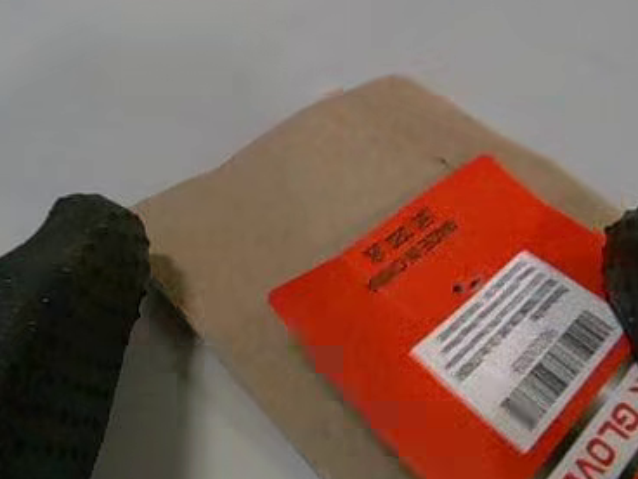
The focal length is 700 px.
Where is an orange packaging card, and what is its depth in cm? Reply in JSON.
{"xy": [465, 327], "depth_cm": 10.2}
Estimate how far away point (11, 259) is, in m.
0.07
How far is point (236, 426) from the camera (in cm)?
9.6
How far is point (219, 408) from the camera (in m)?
0.10
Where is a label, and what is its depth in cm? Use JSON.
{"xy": [526, 342], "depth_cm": 9.9}
